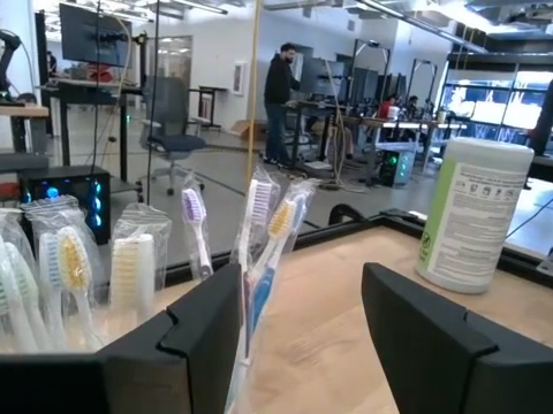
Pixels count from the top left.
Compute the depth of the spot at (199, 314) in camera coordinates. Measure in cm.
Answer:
7.3
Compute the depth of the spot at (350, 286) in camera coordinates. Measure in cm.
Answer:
51.9
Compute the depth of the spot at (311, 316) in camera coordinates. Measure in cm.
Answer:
43.6
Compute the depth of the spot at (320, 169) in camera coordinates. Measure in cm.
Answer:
472.6
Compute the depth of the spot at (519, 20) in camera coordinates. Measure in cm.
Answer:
493.3
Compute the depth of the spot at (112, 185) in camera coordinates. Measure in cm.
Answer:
304.4
